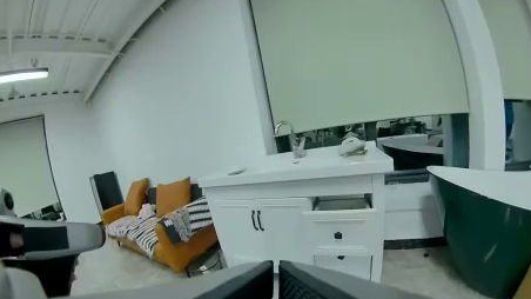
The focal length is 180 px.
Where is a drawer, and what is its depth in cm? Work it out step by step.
Location: (331, 228)
Edges: (307, 231), (377, 228)
Apparent size = sqrt((377 - 307)^2 + (231 - 228)^2) = 70 px
Actual size: about 28.7 cm
Distance from the camera = focal length * actual size / apparent size = 180 * 28.7 / 70 = 73.8 cm
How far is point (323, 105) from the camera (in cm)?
133.2
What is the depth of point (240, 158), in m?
1.506
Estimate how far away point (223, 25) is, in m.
1.271
